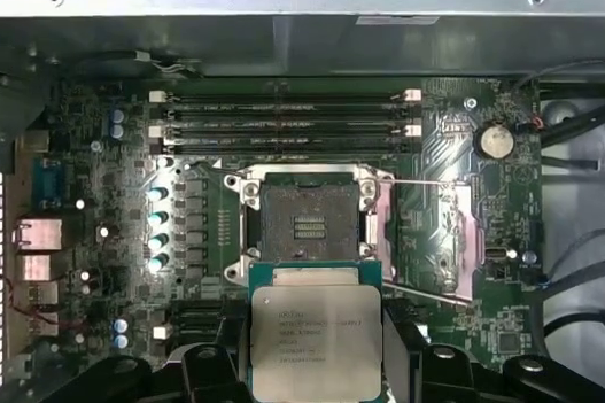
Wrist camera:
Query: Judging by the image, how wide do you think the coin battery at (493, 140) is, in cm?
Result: I'd say 2.5 cm.
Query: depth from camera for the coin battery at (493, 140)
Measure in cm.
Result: It's about 27.4 cm away.
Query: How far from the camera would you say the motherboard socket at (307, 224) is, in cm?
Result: Roughly 27.4 cm.
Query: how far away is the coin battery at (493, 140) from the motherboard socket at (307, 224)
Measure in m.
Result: Straight line: 0.123 m.
